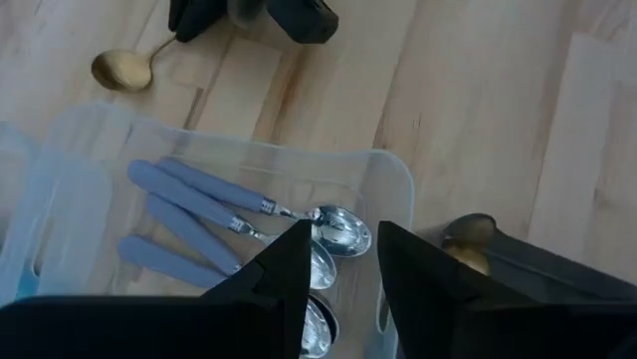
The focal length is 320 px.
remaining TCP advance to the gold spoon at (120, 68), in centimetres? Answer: 17.5 cm
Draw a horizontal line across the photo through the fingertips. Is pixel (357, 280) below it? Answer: yep
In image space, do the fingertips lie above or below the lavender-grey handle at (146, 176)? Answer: below
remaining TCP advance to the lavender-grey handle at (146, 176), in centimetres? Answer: 12.8 cm
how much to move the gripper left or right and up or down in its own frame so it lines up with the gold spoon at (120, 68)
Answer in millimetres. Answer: 171 mm left and 54 mm up
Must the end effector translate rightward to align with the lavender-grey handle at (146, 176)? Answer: nope
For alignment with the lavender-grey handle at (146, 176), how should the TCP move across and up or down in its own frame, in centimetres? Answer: 13.9 cm left and 2.1 cm down
